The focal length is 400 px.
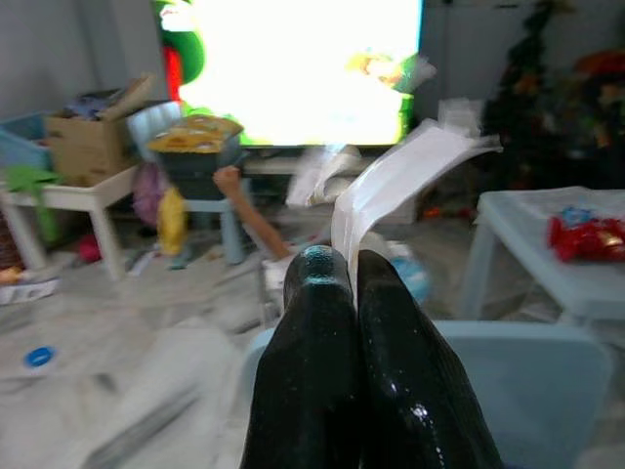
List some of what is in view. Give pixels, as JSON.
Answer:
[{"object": "white paper strip", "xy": [402, 176]}]

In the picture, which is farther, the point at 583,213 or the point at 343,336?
the point at 583,213

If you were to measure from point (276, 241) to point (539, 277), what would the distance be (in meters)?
0.603

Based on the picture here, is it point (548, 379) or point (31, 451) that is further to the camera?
point (31, 451)

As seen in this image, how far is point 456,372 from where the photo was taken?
0.209 feet

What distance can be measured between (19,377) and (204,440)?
59.6cm

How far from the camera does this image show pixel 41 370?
1122 millimetres

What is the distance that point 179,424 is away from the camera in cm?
96.2

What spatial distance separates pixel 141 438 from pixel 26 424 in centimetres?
29.6

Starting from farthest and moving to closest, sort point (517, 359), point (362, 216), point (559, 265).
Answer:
1. point (559, 265)
2. point (517, 359)
3. point (362, 216)

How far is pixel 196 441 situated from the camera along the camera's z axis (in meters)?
0.924

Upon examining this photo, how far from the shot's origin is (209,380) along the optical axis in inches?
42.26

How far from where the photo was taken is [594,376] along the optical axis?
377mm

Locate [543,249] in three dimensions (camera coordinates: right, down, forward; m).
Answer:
(0.479, 0.034, 0.829)

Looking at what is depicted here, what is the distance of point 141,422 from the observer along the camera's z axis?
0.967 metres

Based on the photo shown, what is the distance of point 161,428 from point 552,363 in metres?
0.898

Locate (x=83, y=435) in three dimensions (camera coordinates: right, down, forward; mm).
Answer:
(-551, 481, 944)

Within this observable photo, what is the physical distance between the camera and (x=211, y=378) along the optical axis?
108.0 cm
